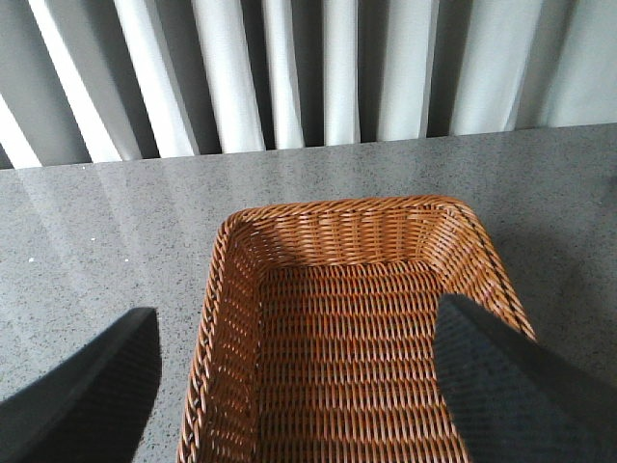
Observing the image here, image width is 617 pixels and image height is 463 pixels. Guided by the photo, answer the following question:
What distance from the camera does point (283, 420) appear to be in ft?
1.176

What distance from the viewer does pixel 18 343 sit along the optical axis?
0.444m

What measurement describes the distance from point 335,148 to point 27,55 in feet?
1.357

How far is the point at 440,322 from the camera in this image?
0.353 ft

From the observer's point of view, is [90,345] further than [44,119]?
No

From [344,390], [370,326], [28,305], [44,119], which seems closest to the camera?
[344,390]

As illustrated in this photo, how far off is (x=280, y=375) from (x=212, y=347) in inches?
2.74

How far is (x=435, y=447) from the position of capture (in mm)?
337

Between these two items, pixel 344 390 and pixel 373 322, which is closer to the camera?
pixel 344 390

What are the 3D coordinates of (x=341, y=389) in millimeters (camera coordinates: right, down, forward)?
(26, 141, 374)

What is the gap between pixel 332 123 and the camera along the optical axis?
2.182 ft

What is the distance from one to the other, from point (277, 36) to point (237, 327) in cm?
35.6

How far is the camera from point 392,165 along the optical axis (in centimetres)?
63.1

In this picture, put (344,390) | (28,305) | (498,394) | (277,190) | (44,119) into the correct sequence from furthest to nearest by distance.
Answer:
(44,119) > (277,190) > (28,305) > (344,390) > (498,394)

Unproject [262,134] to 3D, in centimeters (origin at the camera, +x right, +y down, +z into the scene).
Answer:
(-6.6, -10.8, 67.5)

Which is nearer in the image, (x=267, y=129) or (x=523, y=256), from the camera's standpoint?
(x=523, y=256)

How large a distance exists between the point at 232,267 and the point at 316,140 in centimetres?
31.6

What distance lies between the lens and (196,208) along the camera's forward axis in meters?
0.582

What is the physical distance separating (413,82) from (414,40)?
0.057m

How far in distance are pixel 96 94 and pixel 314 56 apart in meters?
0.282

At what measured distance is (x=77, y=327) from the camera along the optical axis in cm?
45.4

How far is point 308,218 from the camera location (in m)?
0.463

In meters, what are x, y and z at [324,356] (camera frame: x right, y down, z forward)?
(0.013, 0.122, 0.396)
